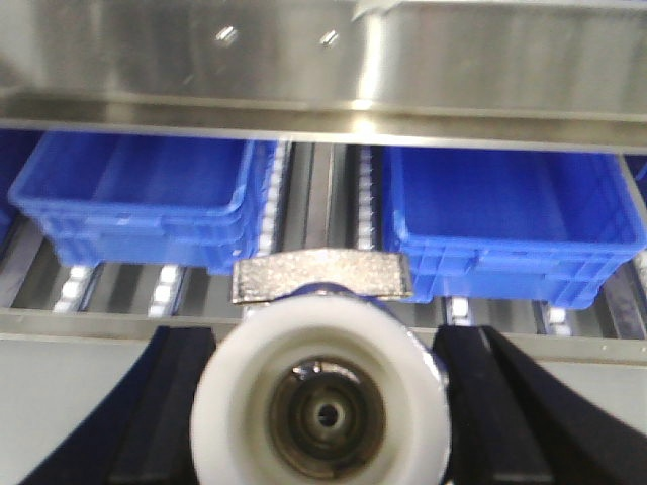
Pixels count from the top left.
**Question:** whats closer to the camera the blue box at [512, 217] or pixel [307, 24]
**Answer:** Pixel [307, 24], it seems.

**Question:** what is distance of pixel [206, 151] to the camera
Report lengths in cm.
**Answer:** Estimated at 91.1 cm.

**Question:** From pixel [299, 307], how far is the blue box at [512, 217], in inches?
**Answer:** My estimate is 32.7 in.

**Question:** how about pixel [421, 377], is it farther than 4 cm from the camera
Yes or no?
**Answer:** Yes.

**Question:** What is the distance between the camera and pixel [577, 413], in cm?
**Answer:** That's 8.1 cm.

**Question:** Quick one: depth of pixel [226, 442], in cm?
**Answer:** Roughly 8.6 cm.

